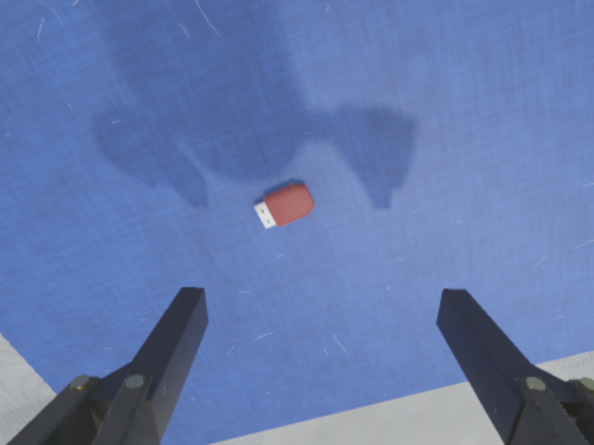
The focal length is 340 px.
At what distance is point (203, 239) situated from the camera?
0.227 metres

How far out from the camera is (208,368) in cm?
27.2

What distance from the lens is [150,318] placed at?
0.253 meters

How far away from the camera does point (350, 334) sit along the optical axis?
257mm

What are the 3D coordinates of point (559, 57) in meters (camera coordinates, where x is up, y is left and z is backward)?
(0.087, -0.139, -0.182)

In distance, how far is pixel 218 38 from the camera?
0.181 meters

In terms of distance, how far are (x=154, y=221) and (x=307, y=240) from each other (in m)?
0.100

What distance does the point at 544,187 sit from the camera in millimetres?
210

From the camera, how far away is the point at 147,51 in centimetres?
18.4

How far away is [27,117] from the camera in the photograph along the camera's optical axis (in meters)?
0.198

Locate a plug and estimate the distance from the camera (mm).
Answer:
[285, 205], 206 mm

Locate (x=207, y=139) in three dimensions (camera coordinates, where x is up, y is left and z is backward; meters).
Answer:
(0.048, 0.052, -0.201)
